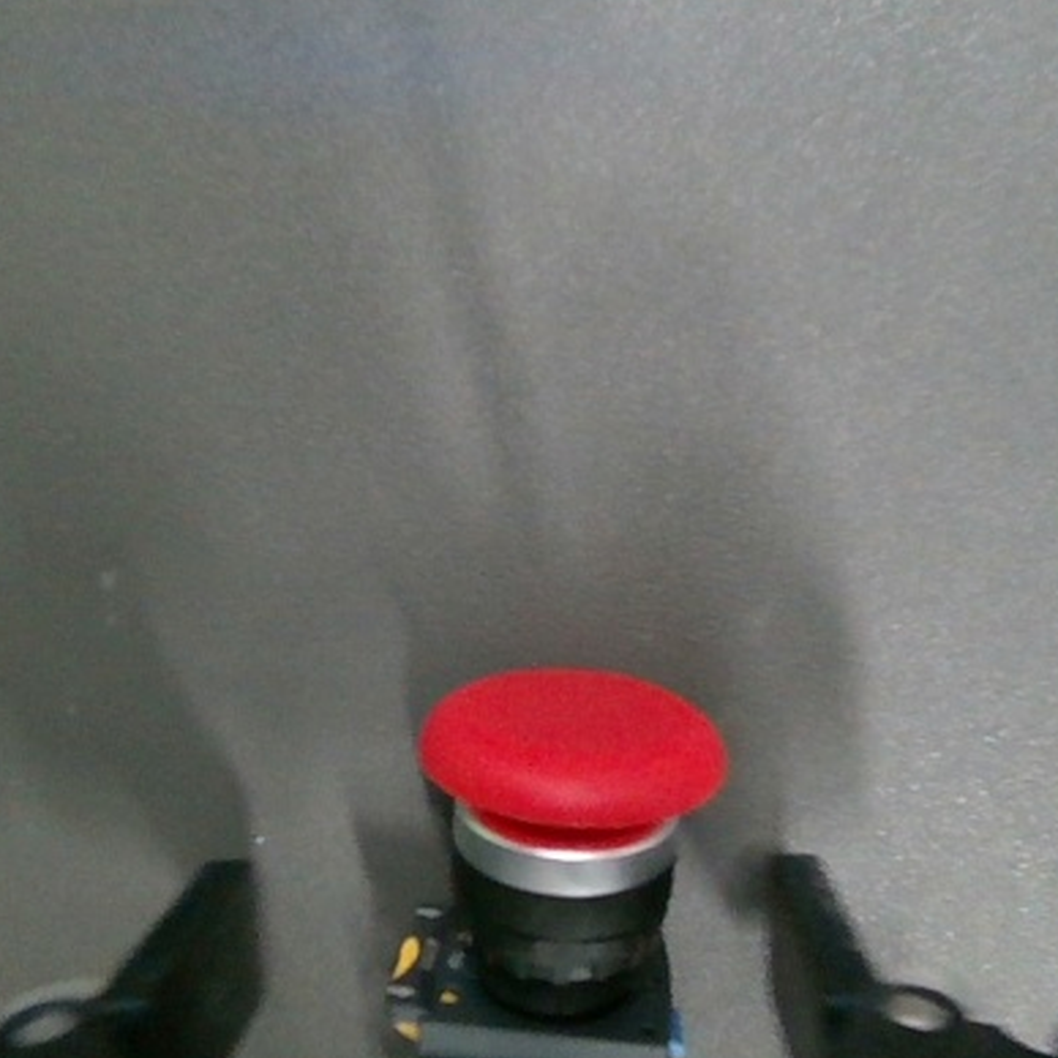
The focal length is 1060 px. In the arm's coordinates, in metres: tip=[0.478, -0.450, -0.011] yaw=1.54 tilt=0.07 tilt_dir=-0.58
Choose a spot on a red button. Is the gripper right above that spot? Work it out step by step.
Red button: pixel (554, 890)
Spot straight below the gripper: (517, 943)
Offset right in the picture ≈ 0.009 m
Offset up in the picture ≈ 0.025 m
Picture right, in the arm's axes = (cos(yaw), sin(yaw)) = (cos(1.54), sin(1.54)) = (0.031, 1.000)
Picture up, in the arm's axes = (-sin(yaw), cos(yaw)) = (-1.000, 0.031)
Move = offset right × picture right + offset up × picture up = 0.009 × (0.031, 1.000) + 0.025 × (-1.000, 0.031) = (-0.025, 0.010) m
Goal = tip + move = (0.478, -0.450) + (-0.025, 0.010) = (0.453, -0.440) m
Distance to move = √((-0.025)² + 0.010²) = 0.027 m
Lined up (within 0.02 m)? 0.027 ≥ 0.02, so no
